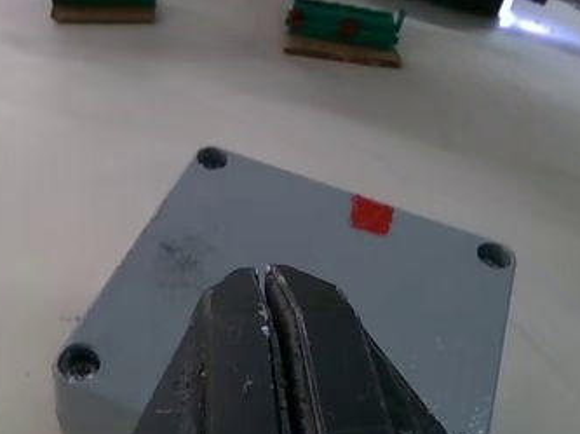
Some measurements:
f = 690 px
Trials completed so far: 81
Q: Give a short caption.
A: Gripper above a grey box
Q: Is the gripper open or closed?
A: The gripper looks closed, or very nearly so.
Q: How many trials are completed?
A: 81 trials have been completed so far.
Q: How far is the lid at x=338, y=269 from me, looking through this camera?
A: 14.9 cm
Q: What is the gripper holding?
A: Nothing visible
